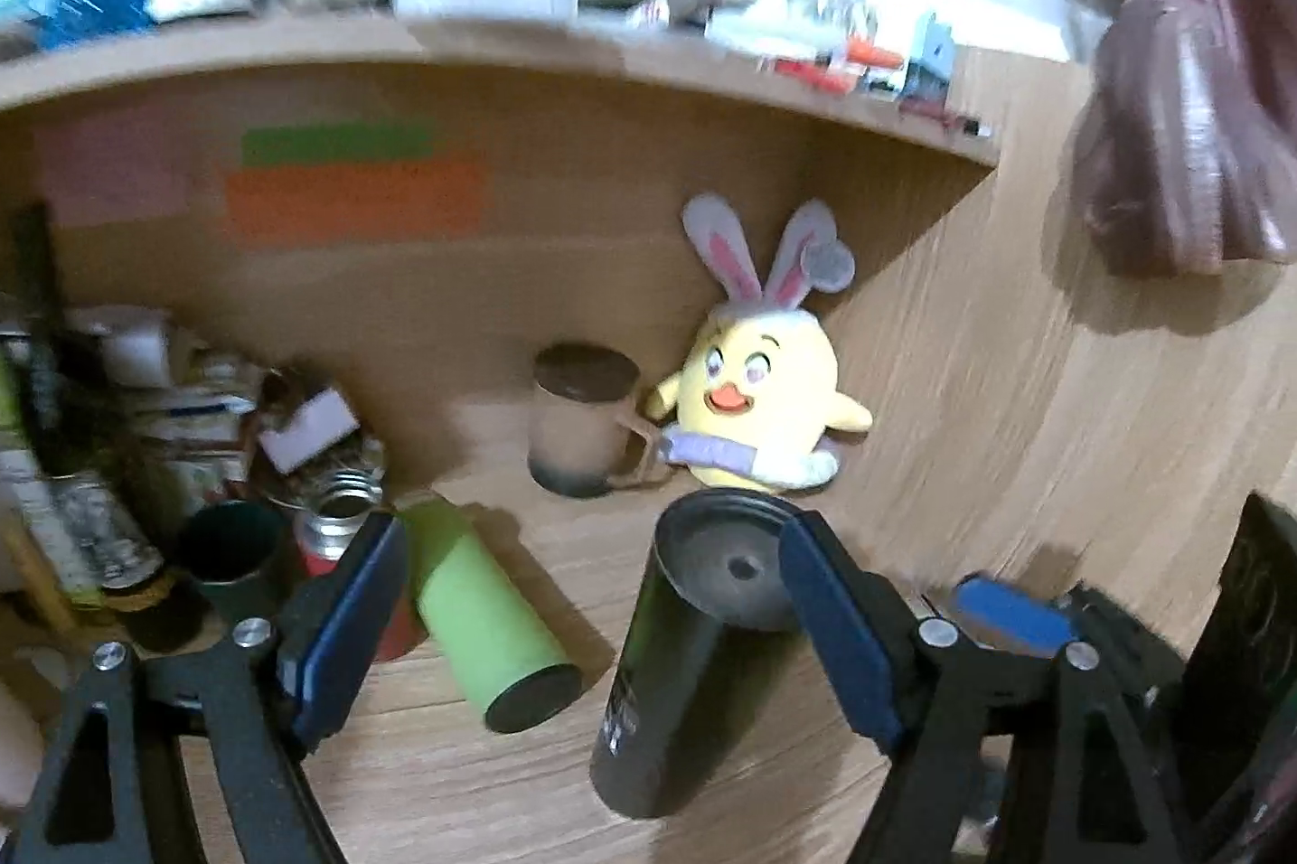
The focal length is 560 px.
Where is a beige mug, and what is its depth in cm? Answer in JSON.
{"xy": [583, 410], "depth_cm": 44.0}
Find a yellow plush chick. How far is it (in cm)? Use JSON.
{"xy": [754, 398], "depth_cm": 45.5}
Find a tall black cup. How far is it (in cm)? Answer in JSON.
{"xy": [709, 639], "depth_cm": 14.7}
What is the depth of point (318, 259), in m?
0.385
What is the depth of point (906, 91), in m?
0.334
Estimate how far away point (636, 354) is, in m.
0.550
